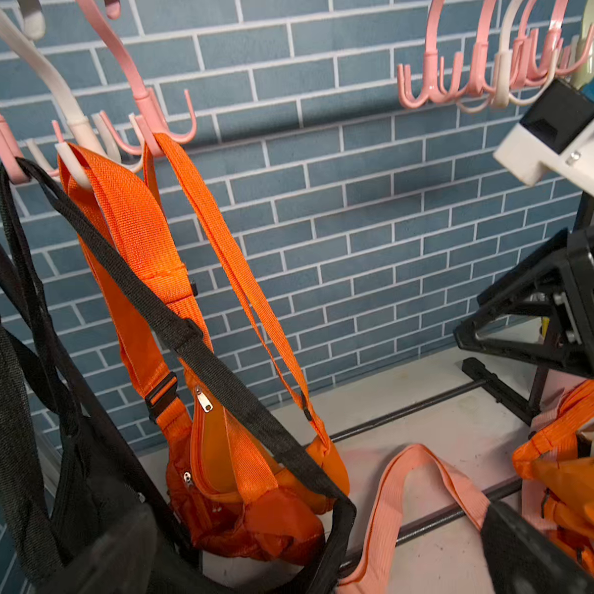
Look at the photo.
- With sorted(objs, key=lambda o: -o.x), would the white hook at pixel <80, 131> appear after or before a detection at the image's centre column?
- After.
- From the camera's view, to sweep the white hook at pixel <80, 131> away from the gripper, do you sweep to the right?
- No.
